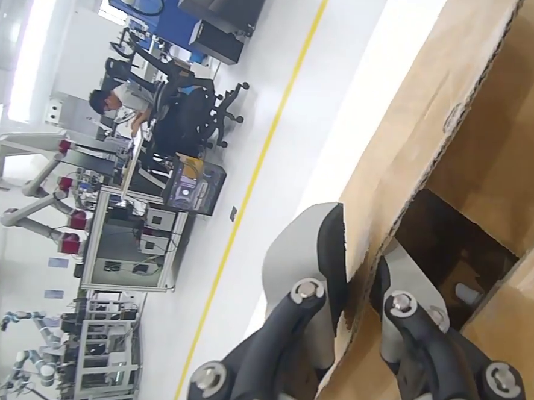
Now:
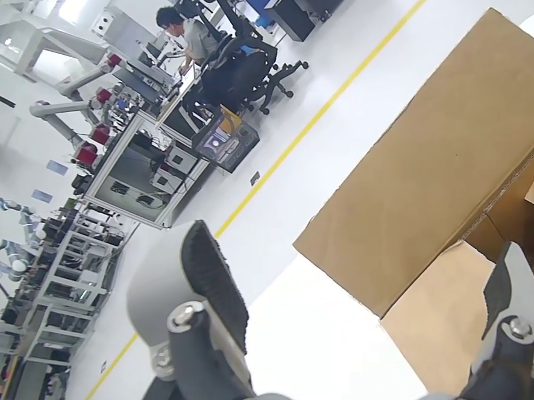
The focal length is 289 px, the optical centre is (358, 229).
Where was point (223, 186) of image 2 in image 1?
[207, 231]
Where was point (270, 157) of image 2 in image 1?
[241, 187]
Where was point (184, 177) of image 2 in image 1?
[169, 234]
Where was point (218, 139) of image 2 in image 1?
[186, 187]
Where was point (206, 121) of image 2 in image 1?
[168, 174]
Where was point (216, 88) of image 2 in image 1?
[167, 139]
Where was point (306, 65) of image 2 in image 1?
[246, 85]
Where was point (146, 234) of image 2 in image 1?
[156, 300]
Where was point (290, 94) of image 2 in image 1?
[241, 119]
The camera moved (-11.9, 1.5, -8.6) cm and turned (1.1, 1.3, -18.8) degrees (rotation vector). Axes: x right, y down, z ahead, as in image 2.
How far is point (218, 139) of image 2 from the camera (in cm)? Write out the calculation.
Same point in image 1: (186, 187)
Lens distortion: small
Corrected for the turn = (186, 187) rotated by (-1.1, -1.3, 18.8) degrees = (200, 137)
Disparity in x = 200 - 218 = -18 px
Pixels from centre = 200 - 358 = -158 px
Depth = (focal length * move right - pixels from centre * move ahead) / disparity = (289 * (-11.9) - (-158) * (-8.6)) / (-18) = (-3439.1 - 1358.8) / (-18) = -4797.9 / (-18) = 266.5 cm
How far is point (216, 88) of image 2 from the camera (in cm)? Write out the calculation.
Same point in image 1: (167, 139)
Lens distortion: too large to triangulate
Depth by eye ~ 289.0 cm
